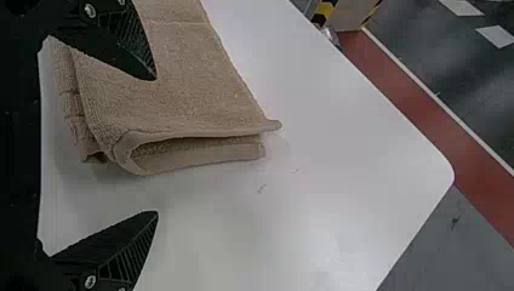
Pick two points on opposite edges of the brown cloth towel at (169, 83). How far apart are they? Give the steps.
Real size ≈ 18.9 cm
Edge pixels: (59, 101), (237, 73)
Size in pixels = √((237 − 59)² + (101 − 73)²) = 180 px
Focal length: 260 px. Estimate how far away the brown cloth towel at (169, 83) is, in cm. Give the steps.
Distance from the camera = focal length × real size ÷ size in pixels = 260 × 18.9 ÷ 180 = 27.3 cm
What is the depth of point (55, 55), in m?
0.258
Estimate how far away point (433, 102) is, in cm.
246.0
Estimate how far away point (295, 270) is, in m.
0.228
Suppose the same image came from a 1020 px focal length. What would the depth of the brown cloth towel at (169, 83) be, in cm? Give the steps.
Distance from the camera = focal length × real size ÷ size in pixels = 1020 × 18.9 ÷ 180 = 107.1 cm
